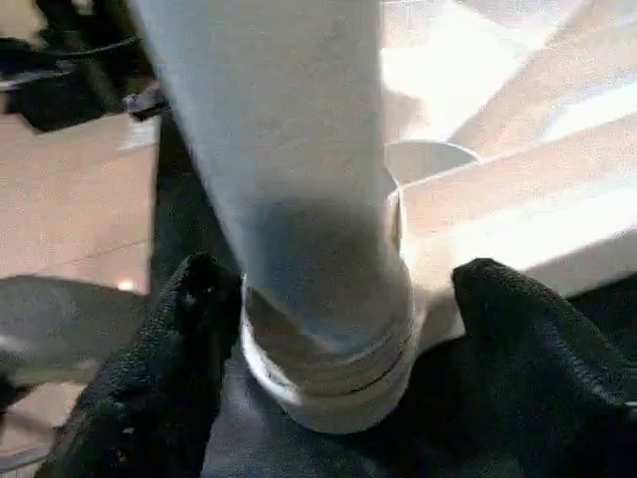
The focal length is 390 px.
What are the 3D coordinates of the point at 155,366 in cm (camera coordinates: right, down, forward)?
(-2.7, 2.1, 6.5)

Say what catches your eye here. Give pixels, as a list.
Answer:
- screwed-in leg (298, 198)

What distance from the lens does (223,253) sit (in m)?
0.190

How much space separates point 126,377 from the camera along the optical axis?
6.2 centimetres

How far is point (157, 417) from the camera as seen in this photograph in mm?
62

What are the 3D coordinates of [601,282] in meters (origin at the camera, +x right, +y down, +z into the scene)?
(0.115, 0.016, 0.158)

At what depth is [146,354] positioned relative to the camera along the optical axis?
66mm

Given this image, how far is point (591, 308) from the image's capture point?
0.153 m

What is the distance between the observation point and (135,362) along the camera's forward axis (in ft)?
0.212

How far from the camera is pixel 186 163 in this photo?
24.5 cm

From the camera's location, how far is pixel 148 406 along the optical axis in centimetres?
6.1
